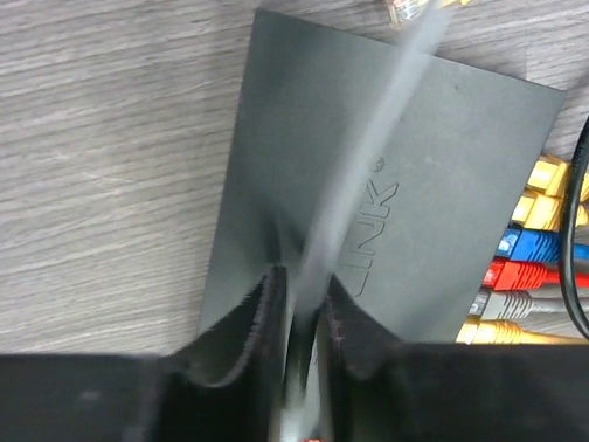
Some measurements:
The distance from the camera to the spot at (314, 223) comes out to 15.1 cm.
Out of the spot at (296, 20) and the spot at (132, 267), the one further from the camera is the spot at (132, 267).
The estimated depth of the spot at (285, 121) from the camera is 13.6 cm.
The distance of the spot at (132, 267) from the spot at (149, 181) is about 3.6 cm.
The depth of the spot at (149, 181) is 16.6 cm.
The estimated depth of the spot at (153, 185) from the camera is 16.7 cm.
